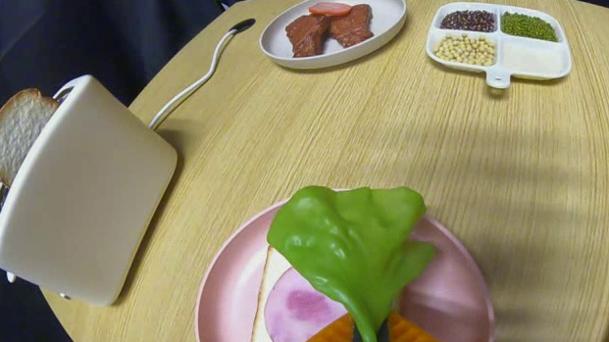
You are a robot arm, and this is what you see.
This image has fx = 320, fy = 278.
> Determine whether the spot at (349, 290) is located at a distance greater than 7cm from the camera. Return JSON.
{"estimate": true}
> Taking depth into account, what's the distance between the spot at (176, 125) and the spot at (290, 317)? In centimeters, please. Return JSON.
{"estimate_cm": 35.6}
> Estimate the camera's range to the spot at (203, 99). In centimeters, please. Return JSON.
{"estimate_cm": 45.0}
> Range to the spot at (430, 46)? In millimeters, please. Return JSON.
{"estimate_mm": 315}
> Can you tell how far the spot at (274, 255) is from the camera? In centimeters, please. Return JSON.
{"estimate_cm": 23.4}
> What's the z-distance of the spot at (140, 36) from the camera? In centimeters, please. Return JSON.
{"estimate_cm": 82.3}
